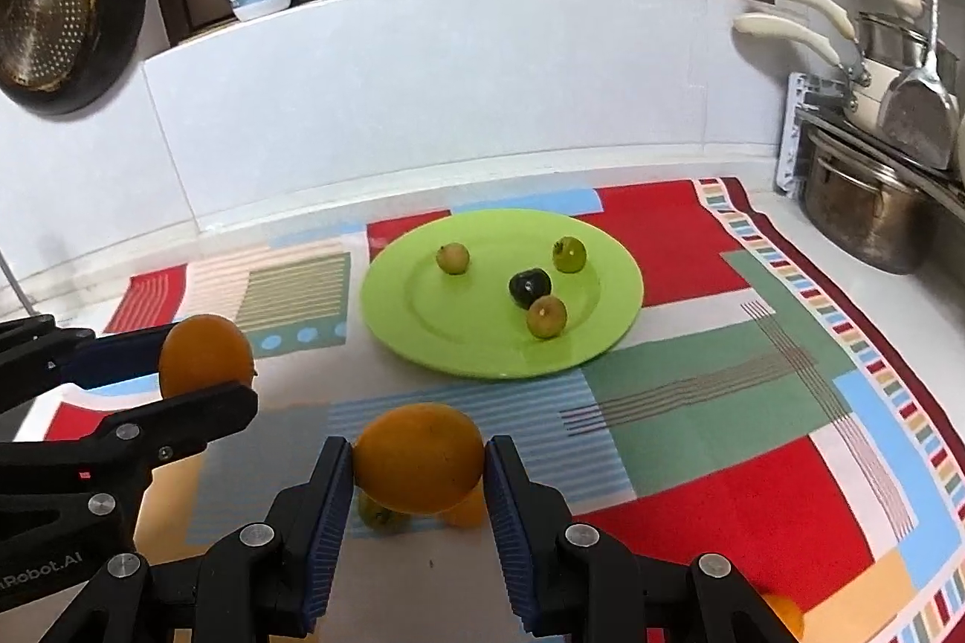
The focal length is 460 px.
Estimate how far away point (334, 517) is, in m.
0.093
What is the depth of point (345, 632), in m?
0.177
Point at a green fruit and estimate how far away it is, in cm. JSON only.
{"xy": [569, 255], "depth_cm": 34.8}
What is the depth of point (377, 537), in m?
0.217
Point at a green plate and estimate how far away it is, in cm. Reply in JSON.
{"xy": [454, 325], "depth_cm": 32.9}
